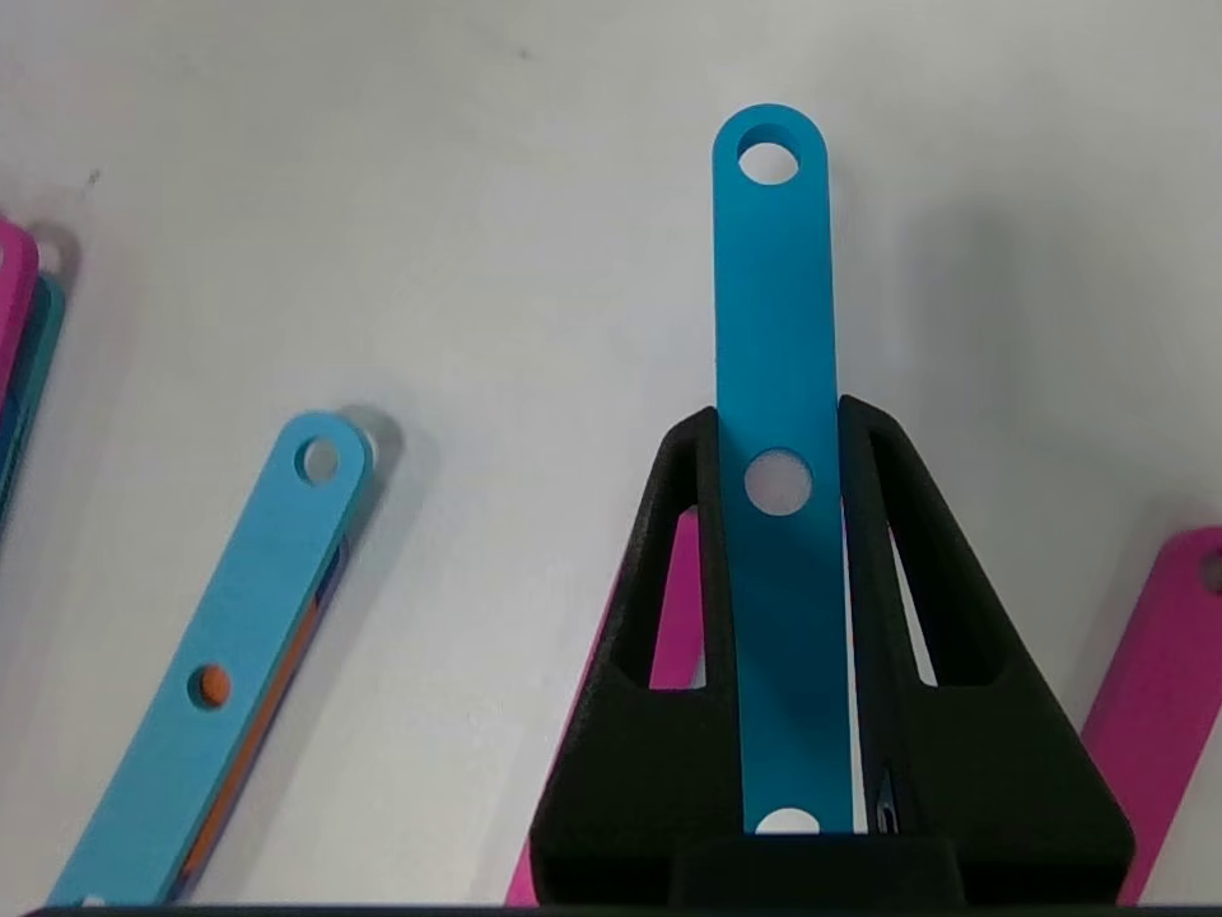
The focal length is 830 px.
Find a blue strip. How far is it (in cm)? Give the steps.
Position in the image: (778, 420)
Opposite edges: (762, 104), (800, 806)
Span in the image = √((800 − 762)² + (806 − 104)²) = 703 px
Physical span ≈ 10.9 cm
Distance = focal length × physical span ÷ span in the image = 830 × 10.9 ÷ 703 = 12.9 cm
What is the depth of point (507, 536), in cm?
17.2
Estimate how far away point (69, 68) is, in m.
0.19
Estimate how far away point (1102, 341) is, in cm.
16.4
